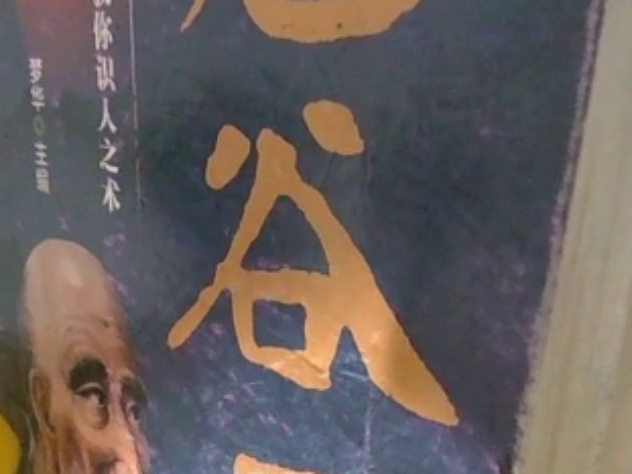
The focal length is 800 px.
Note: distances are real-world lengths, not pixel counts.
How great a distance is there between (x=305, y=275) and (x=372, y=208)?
0.01 m

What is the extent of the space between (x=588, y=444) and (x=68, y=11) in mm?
89

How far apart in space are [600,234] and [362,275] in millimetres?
24

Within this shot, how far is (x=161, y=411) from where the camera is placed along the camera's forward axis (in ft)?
0.37

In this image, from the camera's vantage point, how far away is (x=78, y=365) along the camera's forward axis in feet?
0.41

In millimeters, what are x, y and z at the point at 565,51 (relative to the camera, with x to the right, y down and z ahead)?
(21, -15, 68)

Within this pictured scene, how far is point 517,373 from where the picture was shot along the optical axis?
0.245 ft

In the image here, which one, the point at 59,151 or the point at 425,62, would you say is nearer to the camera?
the point at 425,62

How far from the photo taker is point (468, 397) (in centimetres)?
7.9

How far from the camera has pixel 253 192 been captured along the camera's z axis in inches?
3.70

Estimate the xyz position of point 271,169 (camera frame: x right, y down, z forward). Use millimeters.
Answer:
(-5, -7, 92)

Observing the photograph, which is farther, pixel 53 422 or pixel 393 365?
pixel 53 422

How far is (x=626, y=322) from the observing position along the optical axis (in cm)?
8.3

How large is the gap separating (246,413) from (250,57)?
0.04 m

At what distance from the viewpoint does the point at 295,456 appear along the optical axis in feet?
0.31

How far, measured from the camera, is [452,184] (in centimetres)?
7.7

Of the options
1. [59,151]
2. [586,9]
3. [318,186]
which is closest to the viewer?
[586,9]

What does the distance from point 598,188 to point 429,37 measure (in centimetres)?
2.1

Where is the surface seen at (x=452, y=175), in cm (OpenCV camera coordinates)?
(1.3, -0.6, 7.6)

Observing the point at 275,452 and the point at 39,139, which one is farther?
the point at 39,139

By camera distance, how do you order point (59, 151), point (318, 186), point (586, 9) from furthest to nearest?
point (59, 151), point (318, 186), point (586, 9)

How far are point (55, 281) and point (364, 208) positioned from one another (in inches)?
2.55

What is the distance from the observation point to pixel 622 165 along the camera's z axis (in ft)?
0.25
